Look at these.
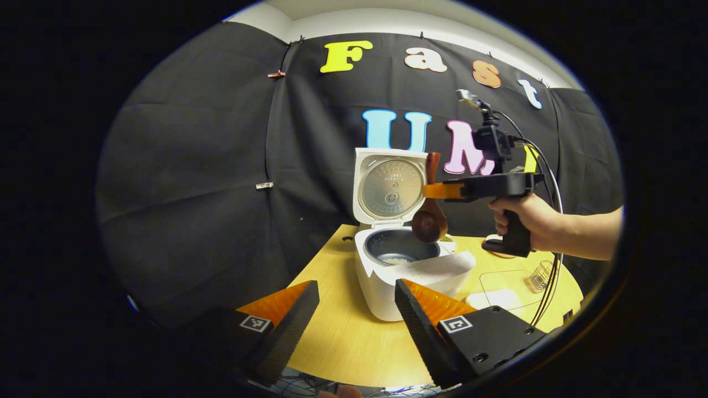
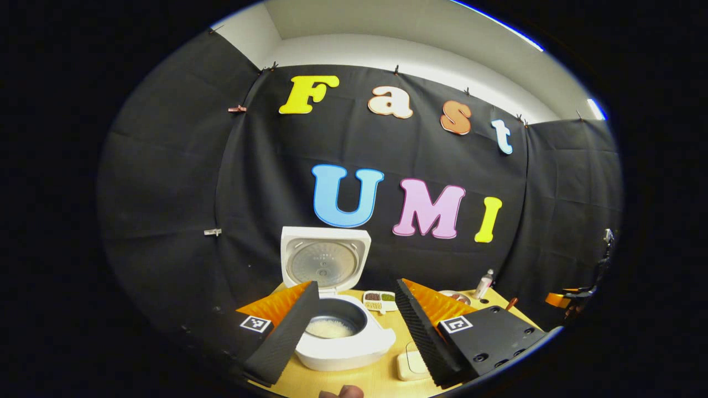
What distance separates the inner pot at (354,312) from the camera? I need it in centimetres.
45.0

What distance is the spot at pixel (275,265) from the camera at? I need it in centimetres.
83.9

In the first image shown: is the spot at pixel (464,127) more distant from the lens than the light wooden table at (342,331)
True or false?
True

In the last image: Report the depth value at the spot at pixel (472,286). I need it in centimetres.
83.3

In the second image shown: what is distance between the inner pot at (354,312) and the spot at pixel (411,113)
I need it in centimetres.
100.9

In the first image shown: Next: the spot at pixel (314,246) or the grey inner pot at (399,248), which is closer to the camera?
grey inner pot at (399,248)

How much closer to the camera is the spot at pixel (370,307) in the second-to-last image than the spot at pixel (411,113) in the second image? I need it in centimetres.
42.8

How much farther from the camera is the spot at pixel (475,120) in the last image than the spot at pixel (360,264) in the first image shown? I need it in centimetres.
32.4

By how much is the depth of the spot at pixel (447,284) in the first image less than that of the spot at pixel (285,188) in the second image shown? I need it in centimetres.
52.6

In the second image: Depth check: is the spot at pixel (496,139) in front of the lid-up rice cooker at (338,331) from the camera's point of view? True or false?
False

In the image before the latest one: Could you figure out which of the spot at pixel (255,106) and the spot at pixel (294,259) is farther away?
spot at pixel (294,259)

